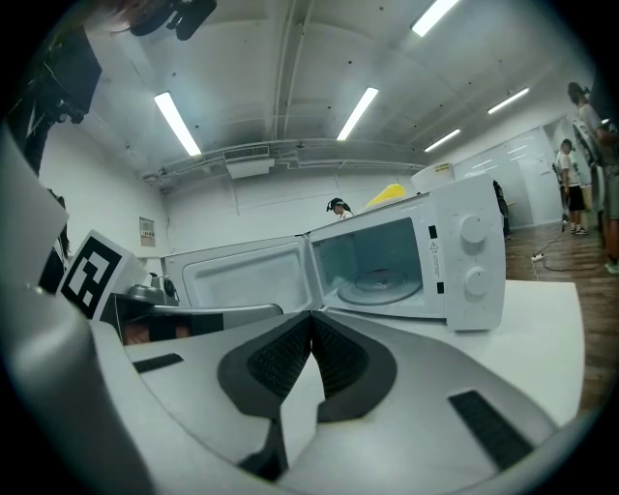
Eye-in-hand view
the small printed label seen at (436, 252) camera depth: 0.205 m
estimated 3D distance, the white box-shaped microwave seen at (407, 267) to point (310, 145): 3.140 m
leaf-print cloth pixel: no leaf-print cloth in view
